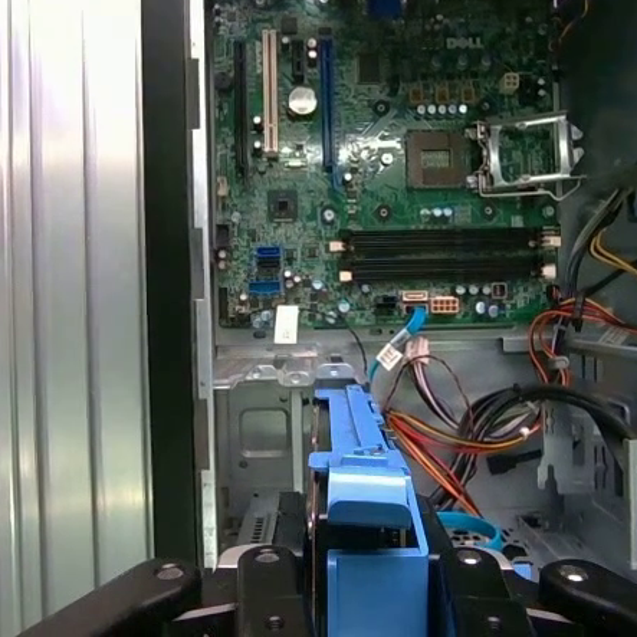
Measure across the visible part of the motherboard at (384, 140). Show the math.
Real span ~ 22.4 cm
Edges: (383, 14), (387, 326)
Span in pixels = sqrt((387 - 383)**2 + (326 - 14)**2) = 312 px
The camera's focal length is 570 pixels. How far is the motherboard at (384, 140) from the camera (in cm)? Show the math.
Depth = focal length * real span / span in pixels = 570 * 22.4 / 312 = 40.9 cm
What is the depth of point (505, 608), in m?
0.093
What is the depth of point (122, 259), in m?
0.423
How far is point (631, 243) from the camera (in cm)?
41.8
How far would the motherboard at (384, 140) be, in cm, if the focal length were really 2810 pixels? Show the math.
Depth = focal length * real span / span in pixels = 2810 * 22.4 / 312 = 201.7 cm
